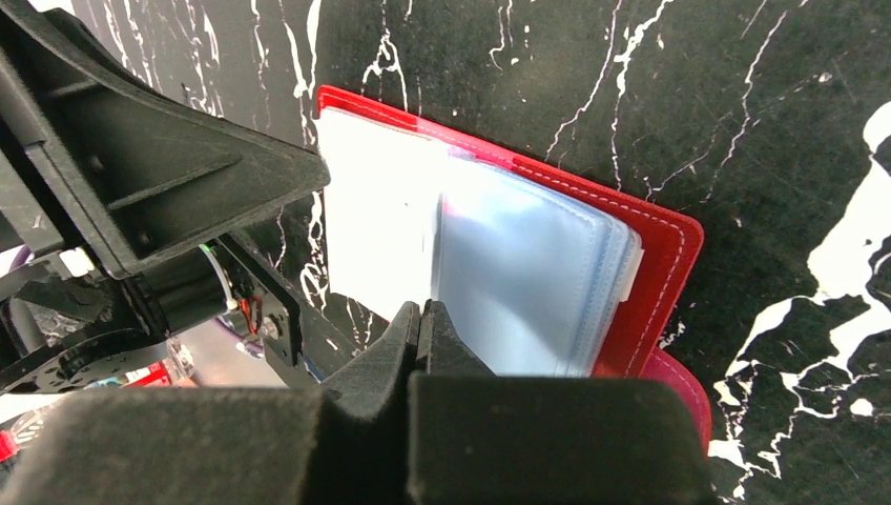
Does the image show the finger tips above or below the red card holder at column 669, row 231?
below

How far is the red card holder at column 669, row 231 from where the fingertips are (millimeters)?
77 mm

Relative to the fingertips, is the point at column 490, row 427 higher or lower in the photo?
lower

